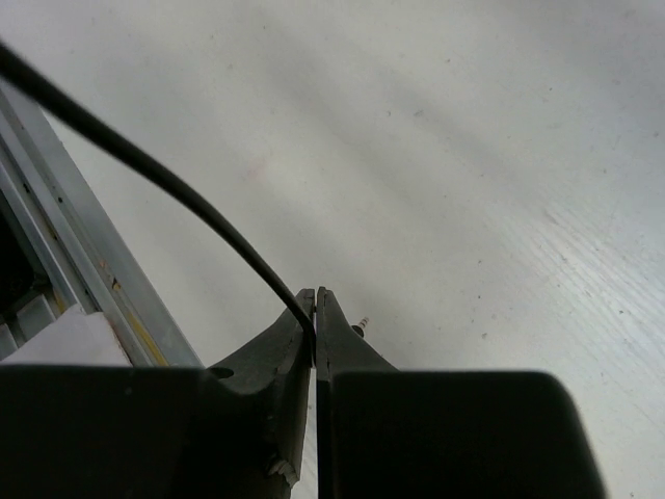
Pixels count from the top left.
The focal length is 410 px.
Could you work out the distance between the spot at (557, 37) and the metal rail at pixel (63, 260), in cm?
That's roughly 36.7 centimetres.
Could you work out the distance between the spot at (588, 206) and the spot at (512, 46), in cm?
That's roughly 12.1 centimetres.
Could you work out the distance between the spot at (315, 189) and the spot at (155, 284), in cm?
That's roughly 11.8 centimetres.
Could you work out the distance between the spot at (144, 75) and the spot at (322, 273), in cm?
That's roughly 21.3 centimetres.
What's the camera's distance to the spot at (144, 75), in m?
About 0.309 metres.
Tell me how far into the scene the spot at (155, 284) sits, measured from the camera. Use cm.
25.8 centimetres.
